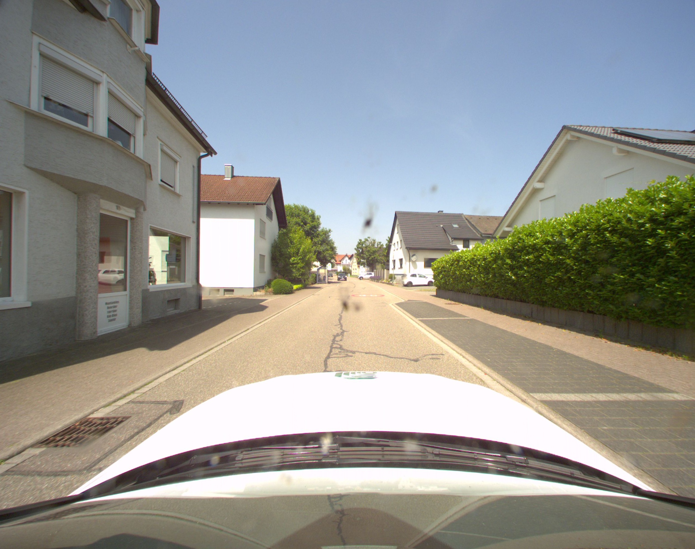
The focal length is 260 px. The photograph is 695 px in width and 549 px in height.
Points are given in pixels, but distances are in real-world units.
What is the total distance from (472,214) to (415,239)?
11.1 m

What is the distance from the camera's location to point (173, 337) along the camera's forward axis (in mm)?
6046

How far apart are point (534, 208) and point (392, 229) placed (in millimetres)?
22812

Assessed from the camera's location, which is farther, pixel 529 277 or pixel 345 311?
pixel 345 311

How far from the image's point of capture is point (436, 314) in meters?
9.58

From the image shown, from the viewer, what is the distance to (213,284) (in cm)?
1823

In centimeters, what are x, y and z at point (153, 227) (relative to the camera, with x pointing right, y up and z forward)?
(-610, 137, 797)

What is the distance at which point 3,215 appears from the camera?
4454mm

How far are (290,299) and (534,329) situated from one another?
12334mm

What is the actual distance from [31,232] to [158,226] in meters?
3.64

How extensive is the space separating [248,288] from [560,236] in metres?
17.5

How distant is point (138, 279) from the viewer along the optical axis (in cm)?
678

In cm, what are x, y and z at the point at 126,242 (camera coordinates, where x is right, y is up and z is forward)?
(-576, 77, 662)

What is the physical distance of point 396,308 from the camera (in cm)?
1136

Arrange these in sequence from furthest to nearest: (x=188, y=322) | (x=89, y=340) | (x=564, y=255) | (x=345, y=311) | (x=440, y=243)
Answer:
(x=440, y=243), (x=345, y=311), (x=188, y=322), (x=564, y=255), (x=89, y=340)

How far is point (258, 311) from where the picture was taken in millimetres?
10542

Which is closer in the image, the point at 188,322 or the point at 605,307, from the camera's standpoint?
the point at 605,307

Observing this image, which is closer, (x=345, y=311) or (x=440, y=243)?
(x=345, y=311)

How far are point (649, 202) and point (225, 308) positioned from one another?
13238 mm

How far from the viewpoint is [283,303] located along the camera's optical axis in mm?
13510

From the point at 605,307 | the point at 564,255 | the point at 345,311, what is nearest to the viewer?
the point at 605,307

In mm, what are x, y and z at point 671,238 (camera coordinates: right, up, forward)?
(5543, 589, 4514)

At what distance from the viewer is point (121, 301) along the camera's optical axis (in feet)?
21.2
